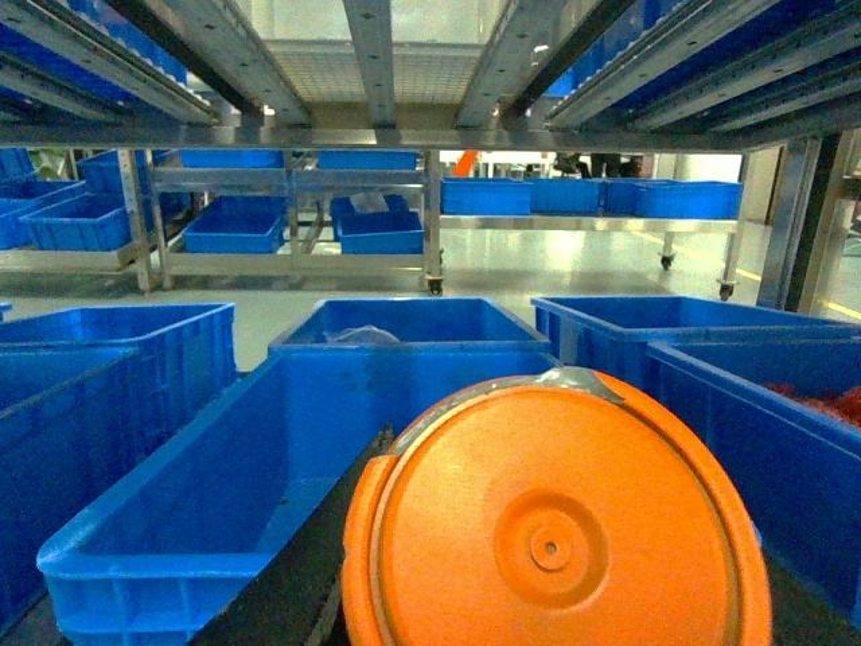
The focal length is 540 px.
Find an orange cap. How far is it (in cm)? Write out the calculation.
Location: (545, 510)
Endpoints: (351, 507), (743, 507)
Size in the image = 743 - 351 = 392 px
Actual size ≈ 4.7 cm
Depth = focal length * actual size / size in the image = 540 * 4.7 / 392 = 6.5 cm
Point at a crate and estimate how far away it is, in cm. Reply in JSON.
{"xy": [602, 333], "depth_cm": 77.4}
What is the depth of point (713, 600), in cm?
6.2
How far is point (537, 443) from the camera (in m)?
0.063
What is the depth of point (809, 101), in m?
0.769
